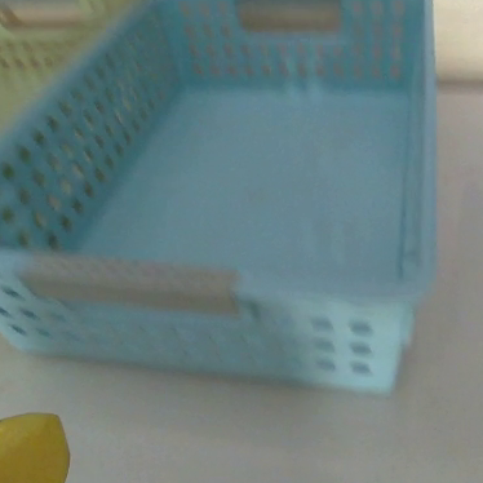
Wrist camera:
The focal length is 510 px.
Does the blue basket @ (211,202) lie on the left-hand or right-hand side of the gripper? Return JSON. Answer: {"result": "left"}
Does the TCP fall short of the blue basket after 10 cm along its heading? Return JSON. Answer: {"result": true}
